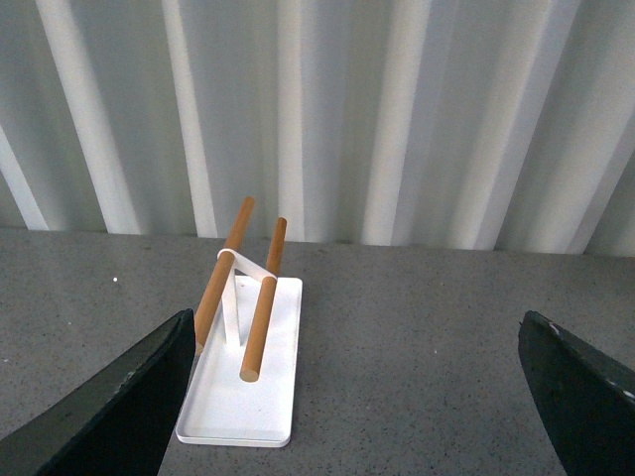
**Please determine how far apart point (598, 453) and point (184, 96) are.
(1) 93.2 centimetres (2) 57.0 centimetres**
2

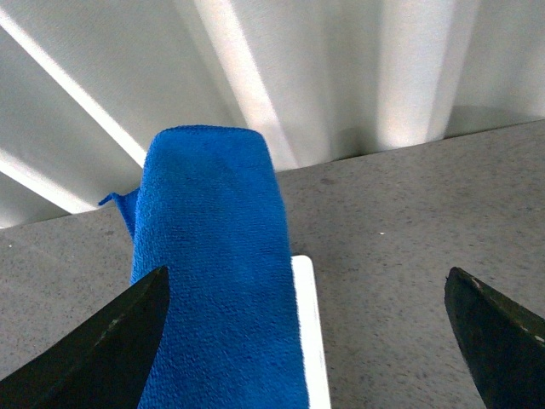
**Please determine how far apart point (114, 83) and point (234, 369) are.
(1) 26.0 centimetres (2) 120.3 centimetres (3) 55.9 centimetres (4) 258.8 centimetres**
1

